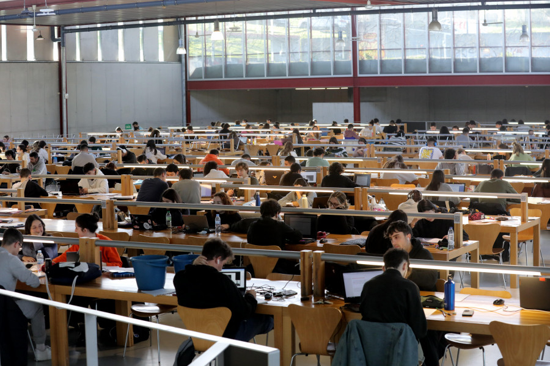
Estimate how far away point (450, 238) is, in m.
5.793
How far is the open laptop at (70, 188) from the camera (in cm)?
963.3
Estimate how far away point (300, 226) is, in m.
6.477
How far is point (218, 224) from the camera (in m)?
6.783
